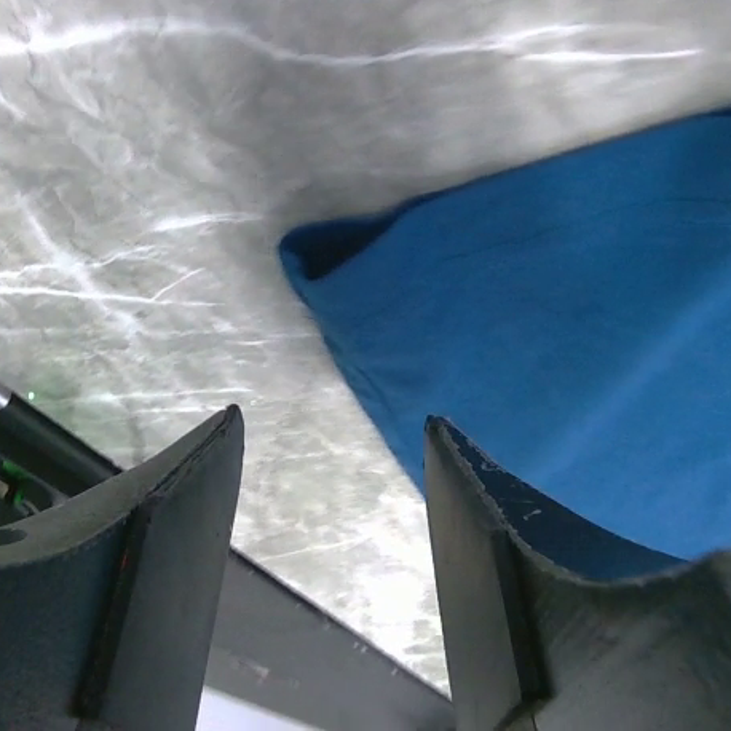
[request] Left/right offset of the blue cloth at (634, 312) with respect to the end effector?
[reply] Right: 8.3cm.
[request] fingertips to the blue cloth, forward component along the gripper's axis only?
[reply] 3.9cm.
